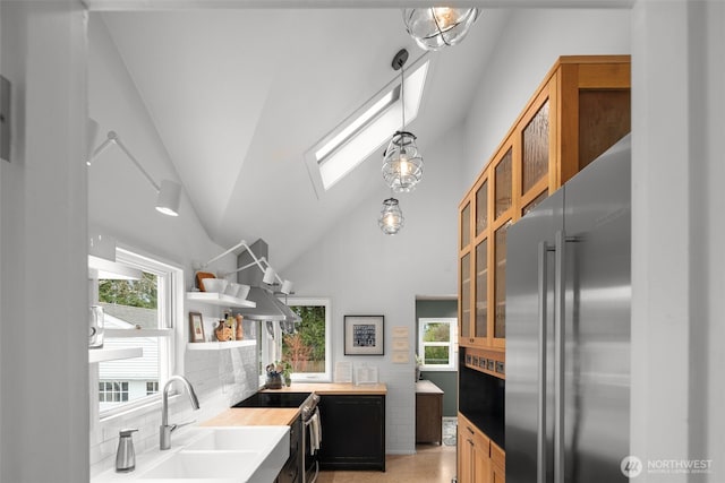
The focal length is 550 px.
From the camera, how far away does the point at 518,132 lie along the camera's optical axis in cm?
243

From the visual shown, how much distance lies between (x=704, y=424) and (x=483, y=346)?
2.44m

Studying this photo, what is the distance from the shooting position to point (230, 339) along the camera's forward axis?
4.16 meters

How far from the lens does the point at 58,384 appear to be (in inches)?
24.8

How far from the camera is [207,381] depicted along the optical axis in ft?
12.5

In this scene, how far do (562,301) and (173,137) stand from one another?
2.32m

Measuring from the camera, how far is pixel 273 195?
404 cm

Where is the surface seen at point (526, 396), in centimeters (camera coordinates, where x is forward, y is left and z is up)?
(151, -45, -43)

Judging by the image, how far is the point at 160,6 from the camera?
720 millimetres

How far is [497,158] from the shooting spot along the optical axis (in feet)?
9.35

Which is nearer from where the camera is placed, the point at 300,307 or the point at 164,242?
the point at 164,242

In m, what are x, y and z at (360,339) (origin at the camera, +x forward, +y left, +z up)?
(6.40, 0.02, -1.15)

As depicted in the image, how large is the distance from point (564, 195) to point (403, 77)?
2.80m

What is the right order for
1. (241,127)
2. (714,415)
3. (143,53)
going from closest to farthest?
(714,415) → (143,53) → (241,127)

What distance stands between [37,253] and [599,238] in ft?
2.86

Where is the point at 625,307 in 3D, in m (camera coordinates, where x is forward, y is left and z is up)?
(0.85, -0.41, -0.10)

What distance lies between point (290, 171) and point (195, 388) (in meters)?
1.60

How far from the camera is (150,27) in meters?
2.21

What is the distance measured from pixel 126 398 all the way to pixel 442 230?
446 cm

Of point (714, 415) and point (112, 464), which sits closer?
point (714, 415)

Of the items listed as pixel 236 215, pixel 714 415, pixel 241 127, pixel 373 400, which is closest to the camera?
pixel 714 415

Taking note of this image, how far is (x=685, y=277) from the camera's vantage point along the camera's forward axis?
634 millimetres

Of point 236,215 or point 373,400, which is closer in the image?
point 236,215
